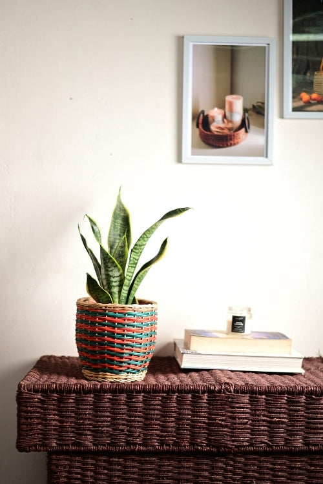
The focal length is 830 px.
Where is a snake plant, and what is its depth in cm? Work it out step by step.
Pixel: (121, 257)
Endpoints: (103, 302), (172, 210)
Span in the image = sqrt((172 - 103)^2 + (302 - 210)^2) = 115 px
Actual span ≈ 21.8 cm
Distance = focal length * actual span / span in the image = 830 * 21.8 / 115 = 157.3 cm
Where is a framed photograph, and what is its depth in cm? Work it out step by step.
Pixel: (228, 100)
Endpoints: (227, 163), (228, 37)
Span in the image = sqrt((228 - 227)^2 + (163 - 37)^2) = 126 px
Actual span ≈ 26.5 cm
Distance = focal length * actual span / span in the image = 830 * 26.5 / 126 = 174.6 cm
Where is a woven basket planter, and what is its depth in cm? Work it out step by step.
Pixel: (115, 339)
Endpoints: (97, 381), (139, 299)
Span in the image = sqrt((139 - 97)^2 + (381 - 299)^2) = 92 px
Actual span ≈ 16.6 cm
Distance = focal length * actual span / span in the image = 830 * 16.6 / 92 = 149.8 cm
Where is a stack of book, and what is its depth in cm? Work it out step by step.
Pixel: (237, 351)
Endpoints: (174, 348), (302, 356)
Span in the image = sqrt((302 - 174)^2 + (356 - 348)^2) = 128 px
Actual span ≈ 24.4 cm
Distance = focal length * actual span / span in the image = 830 * 24.4 / 128 = 158.2 cm
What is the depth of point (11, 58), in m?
1.735
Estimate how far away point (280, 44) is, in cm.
175.9
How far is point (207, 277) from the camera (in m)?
1.757
